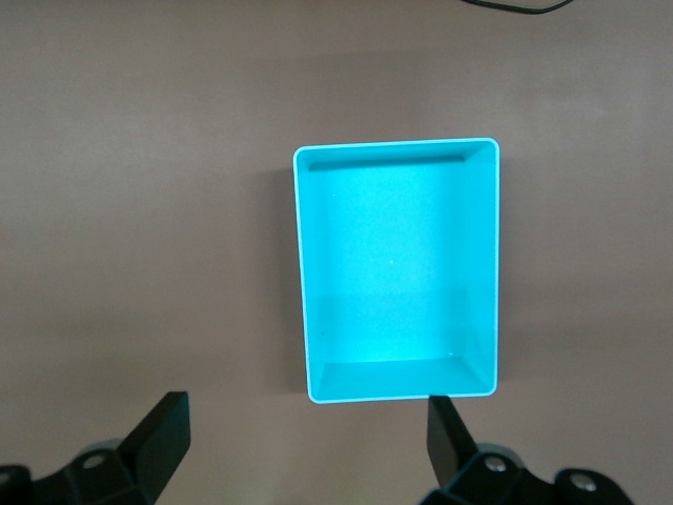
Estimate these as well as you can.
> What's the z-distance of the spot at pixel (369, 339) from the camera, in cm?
59.8 centimetres
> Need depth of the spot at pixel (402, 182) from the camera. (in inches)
22.3 inches
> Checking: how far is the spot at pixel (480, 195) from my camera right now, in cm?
51.7 centimetres
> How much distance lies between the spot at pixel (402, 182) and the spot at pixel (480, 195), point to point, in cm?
10.7 centimetres
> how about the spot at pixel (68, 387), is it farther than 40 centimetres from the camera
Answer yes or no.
yes
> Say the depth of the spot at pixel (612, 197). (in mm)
567 millimetres
